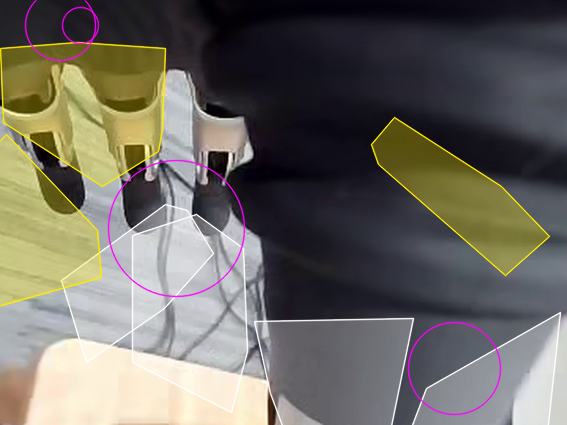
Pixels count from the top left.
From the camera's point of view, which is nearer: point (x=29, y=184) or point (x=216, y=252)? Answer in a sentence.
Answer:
The nearer one is point (x=29, y=184).
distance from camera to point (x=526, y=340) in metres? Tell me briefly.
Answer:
Somewhere near 0.070 m.
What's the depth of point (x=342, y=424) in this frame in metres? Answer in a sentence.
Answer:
The depth is 0.071 m.
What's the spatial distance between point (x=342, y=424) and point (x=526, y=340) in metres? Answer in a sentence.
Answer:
My estimate is 0.029 m.
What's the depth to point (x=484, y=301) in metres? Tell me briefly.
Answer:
Close to 0.062 m.
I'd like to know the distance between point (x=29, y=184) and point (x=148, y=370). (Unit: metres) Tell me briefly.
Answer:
About 0.546 m.
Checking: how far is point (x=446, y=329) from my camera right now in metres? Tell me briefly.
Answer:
About 0.064 m from the camera.
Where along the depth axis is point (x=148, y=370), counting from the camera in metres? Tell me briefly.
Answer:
Around 0.203 m.
